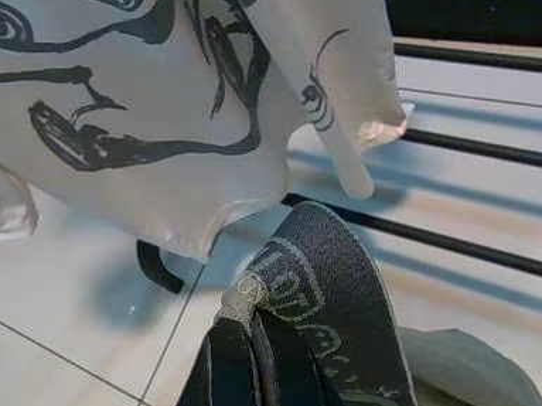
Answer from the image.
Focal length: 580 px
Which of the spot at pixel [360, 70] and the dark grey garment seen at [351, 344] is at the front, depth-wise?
The dark grey garment seen at [351, 344]

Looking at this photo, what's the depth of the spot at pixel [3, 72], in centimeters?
41.1 cm

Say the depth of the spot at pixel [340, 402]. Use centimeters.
8.5 cm

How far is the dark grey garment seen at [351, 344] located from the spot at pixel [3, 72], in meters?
0.384 m

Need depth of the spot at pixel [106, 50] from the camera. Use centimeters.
42.8 cm

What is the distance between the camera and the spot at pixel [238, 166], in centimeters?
59.6 cm

